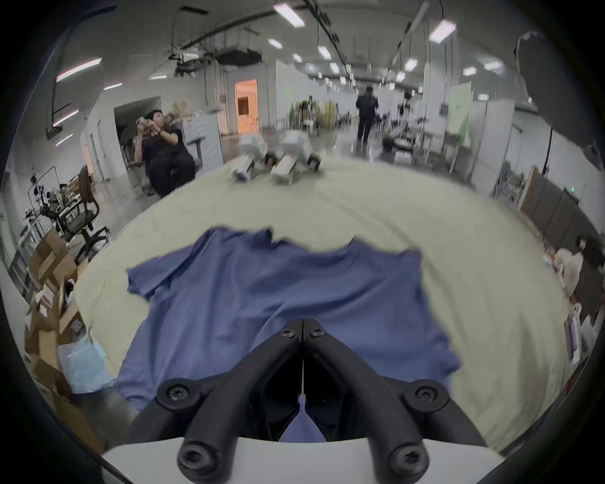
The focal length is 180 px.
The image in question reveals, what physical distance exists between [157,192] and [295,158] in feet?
3.670

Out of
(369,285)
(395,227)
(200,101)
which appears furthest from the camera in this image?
(200,101)

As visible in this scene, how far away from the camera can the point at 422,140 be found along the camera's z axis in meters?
3.040

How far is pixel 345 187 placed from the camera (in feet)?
1.879

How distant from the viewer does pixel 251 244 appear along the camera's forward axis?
1.046ft

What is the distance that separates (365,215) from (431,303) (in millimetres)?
270

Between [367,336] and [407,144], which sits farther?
[407,144]

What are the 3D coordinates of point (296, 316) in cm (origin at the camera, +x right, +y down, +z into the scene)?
(-0.9, 9.9, 22.6)

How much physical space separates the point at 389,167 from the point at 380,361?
35.57 inches

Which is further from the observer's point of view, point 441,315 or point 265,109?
point 265,109

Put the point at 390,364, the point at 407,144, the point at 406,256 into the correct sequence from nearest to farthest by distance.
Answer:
the point at 390,364 → the point at 406,256 → the point at 407,144

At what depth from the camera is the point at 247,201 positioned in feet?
1.602

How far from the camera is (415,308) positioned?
22.8 cm

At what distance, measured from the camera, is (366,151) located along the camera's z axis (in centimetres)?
334.7

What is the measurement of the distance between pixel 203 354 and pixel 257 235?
0.219 metres

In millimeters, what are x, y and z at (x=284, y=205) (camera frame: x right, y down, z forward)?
(-50, -97, 466)

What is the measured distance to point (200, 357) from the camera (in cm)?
17.2

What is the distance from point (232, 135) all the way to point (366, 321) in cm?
722.9

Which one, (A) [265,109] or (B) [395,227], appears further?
(A) [265,109]

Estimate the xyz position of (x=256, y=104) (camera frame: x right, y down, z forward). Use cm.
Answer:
(-172.8, -513.1, 519.6)

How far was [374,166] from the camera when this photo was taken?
31.53 inches

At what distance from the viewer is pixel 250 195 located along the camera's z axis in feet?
1.711

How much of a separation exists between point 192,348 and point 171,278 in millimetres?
146
